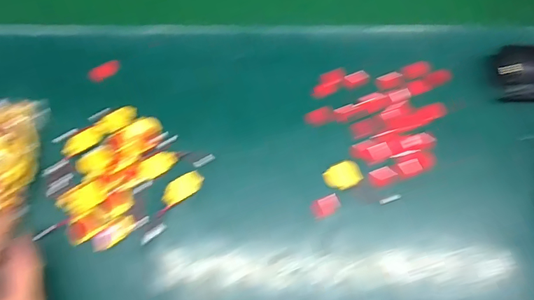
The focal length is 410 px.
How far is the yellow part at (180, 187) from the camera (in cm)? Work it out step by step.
Endpoints: (162, 200), (203, 176)
Real size ≈ 4.2 cm
Size in pixels = √((203 - 162)² + (200 - 176)²) = 48 px
Distance = focal length × real size / size in pixels = 410 × 4.2 / 48 = 35.9 cm
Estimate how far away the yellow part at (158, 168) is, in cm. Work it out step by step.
Endpoints: (138, 177), (177, 156)
Real size ≈ 4.1 cm
Size in pixels = √((177 - 138)² + (177 - 156)²) = 44 px
Distance = focal length × real size / size in pixels = 410 × 4.1 / 44 = 38.2 cm
